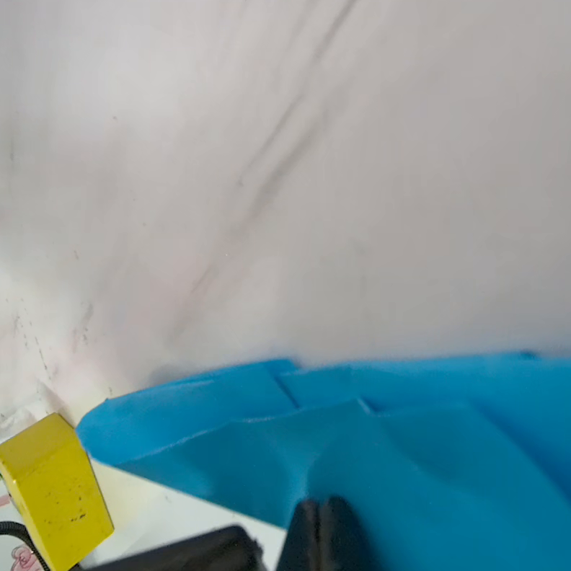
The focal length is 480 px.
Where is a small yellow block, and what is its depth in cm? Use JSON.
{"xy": [43, 461], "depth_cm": 21.4}
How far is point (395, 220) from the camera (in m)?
0.062
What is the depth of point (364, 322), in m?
0.072
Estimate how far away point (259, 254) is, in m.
0.083
